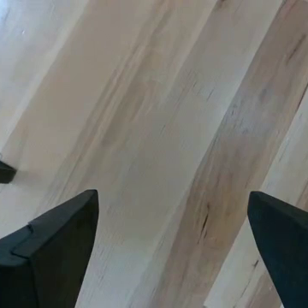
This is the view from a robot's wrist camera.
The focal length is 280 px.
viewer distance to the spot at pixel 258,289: 18.2 centimeters.
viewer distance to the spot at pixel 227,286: 18.4 centimeters.
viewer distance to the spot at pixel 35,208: 19.9 centimeters.
